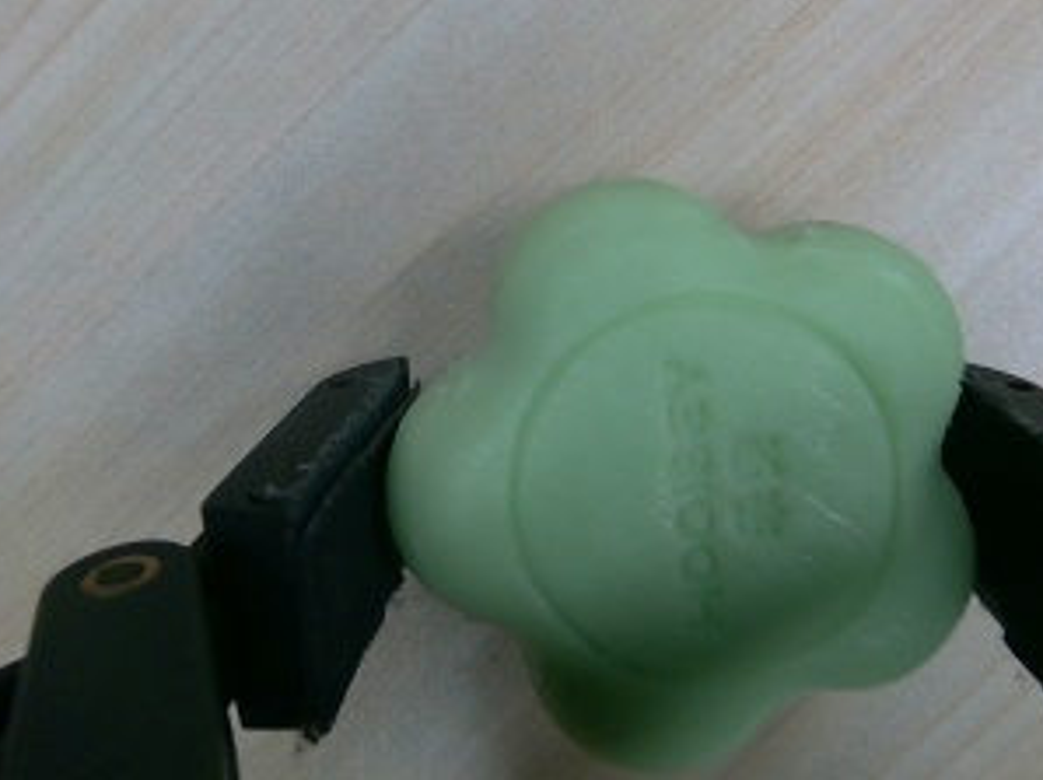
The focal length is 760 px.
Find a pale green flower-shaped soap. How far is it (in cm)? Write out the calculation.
Location: (677, 505)
Opposite edges: (555, 714), (866, 232)
Apparent size = √((866 − 555)² + (714 − 232)²) = 574 px
True size ≈ 5.7 cm
Distance from the camera = focal length × true size / apparent size = 760 × 5.7 / 574 = 7.5 cm
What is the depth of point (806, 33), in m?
0.107
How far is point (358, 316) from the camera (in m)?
0.108
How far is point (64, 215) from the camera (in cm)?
10.6
